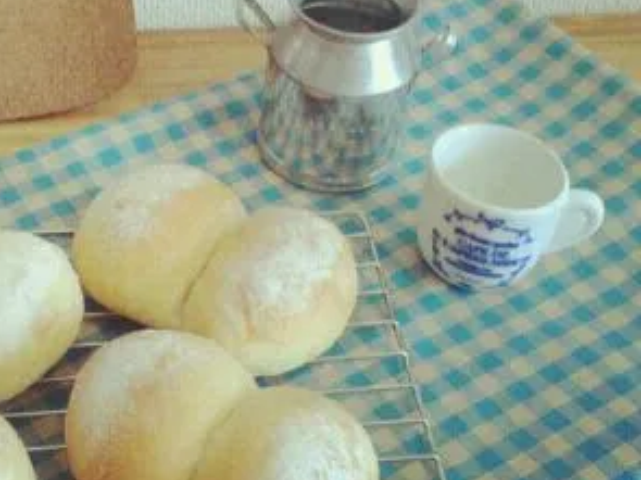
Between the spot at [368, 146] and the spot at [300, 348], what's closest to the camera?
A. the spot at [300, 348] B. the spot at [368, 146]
A. the spot at [300, 348]
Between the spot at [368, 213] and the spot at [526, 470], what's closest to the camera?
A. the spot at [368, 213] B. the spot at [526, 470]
B. the spot at [526, 470]
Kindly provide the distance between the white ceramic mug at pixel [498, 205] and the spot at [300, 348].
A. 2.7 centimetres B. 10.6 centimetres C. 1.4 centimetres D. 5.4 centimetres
B. 10.6 centimetres
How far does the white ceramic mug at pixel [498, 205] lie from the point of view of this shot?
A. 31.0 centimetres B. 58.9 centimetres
B. 58.9 centimetres
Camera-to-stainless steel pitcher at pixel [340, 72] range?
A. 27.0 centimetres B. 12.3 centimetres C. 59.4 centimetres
C. 59.4 centimetres
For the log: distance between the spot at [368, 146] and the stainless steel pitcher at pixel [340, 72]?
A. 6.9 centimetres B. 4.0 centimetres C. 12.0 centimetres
B. 4.0 centimetres
